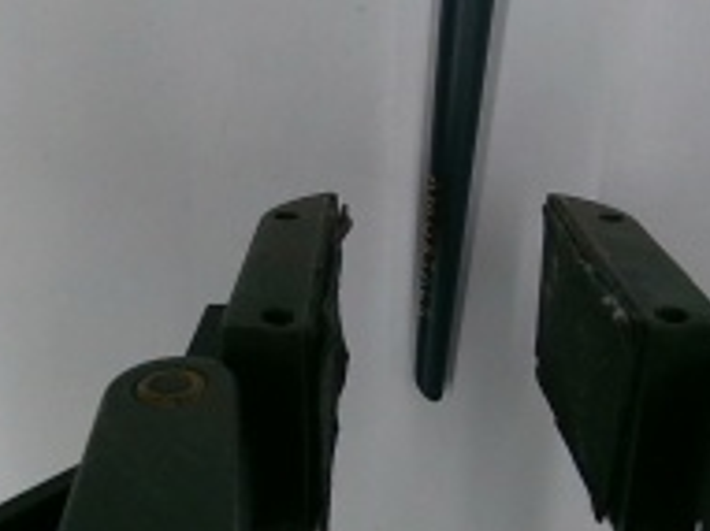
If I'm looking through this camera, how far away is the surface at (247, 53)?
approx. 12.5cm

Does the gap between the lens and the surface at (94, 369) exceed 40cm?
no

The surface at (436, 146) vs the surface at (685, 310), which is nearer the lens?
the surface at (685, 310)

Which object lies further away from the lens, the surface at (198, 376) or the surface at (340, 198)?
the surface at (340, 198)

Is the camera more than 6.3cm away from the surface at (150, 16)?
yes

